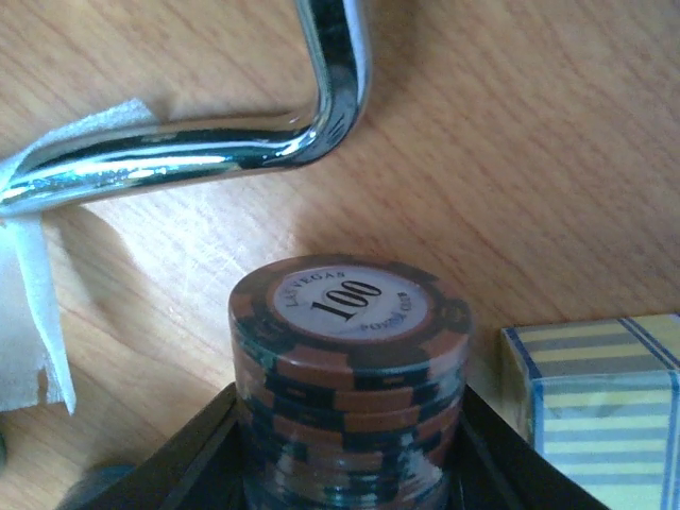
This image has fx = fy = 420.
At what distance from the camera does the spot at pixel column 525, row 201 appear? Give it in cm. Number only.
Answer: 8.1
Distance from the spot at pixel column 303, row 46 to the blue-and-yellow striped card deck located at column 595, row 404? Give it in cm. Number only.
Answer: 8.2
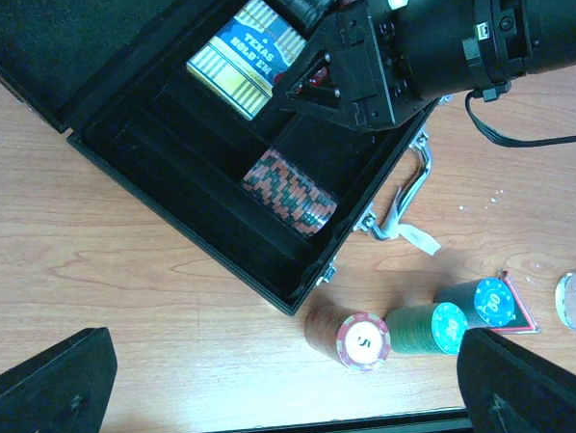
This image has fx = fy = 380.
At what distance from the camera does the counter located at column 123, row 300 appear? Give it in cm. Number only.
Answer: 27.9
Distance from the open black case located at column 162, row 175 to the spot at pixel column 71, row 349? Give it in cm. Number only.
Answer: 22.6
